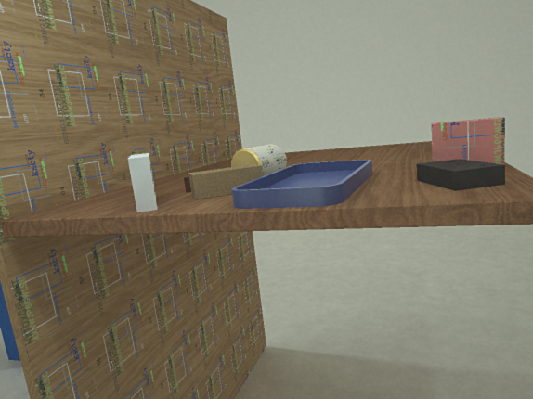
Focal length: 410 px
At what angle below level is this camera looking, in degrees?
10

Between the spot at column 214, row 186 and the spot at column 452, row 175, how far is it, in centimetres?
39.3

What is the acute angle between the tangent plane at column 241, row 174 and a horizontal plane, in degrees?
90

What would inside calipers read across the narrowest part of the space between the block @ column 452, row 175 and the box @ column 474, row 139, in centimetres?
0.6

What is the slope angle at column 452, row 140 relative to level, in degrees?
90

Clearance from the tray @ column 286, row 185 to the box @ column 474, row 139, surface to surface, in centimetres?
11.4

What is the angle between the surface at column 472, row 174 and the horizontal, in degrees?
90

